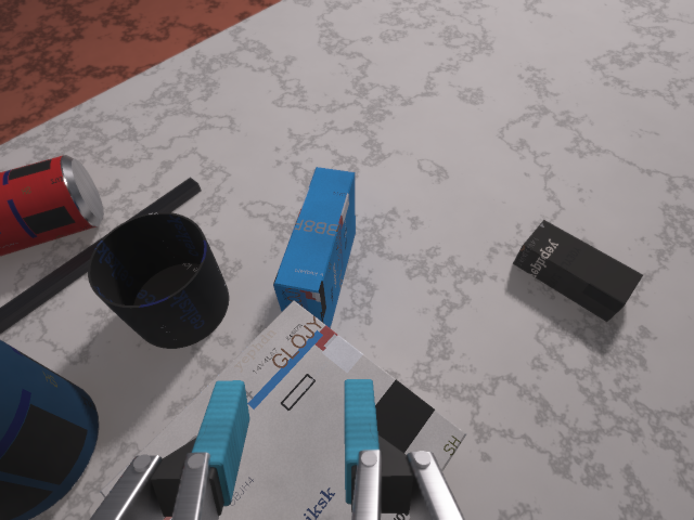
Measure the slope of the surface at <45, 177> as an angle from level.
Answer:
15 degrees
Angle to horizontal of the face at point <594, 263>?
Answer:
0 degrees
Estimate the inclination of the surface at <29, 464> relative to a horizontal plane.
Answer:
90 degrees
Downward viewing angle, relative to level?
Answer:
56 degrees
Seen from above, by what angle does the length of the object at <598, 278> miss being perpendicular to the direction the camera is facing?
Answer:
42 degrees
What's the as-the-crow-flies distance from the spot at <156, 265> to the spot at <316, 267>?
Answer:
130 mm
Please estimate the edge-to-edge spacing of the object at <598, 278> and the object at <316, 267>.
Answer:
112 mm
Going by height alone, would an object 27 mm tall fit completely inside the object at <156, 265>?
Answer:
Yes
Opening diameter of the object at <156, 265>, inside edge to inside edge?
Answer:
62 mm
